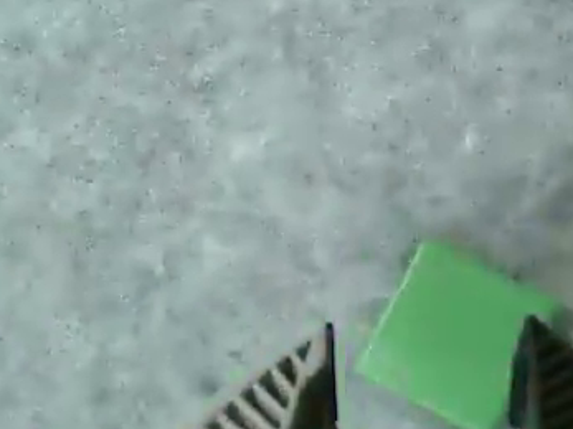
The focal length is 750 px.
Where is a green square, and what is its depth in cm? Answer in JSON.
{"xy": [441, 345], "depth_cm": 15.5}
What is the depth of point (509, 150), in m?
0.164
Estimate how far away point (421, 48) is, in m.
0.167
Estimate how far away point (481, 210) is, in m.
0.164
